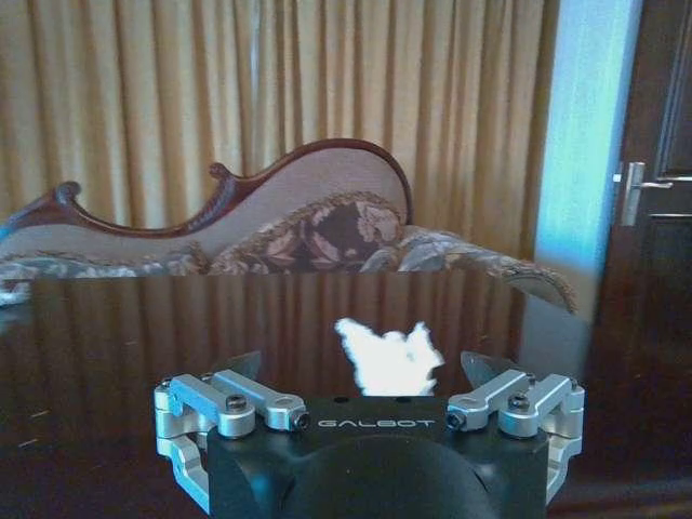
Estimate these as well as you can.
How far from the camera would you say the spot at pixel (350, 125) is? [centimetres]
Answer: about 228.1 centimetres
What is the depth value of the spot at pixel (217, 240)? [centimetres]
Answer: about 167.7 centimetres
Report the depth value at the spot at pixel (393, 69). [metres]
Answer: about 2.261 metres
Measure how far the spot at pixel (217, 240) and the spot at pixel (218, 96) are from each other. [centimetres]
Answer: about 85.6 centimetres
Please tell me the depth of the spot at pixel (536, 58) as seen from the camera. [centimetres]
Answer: about 234.1 centimetres
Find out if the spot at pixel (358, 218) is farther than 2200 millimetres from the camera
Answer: no
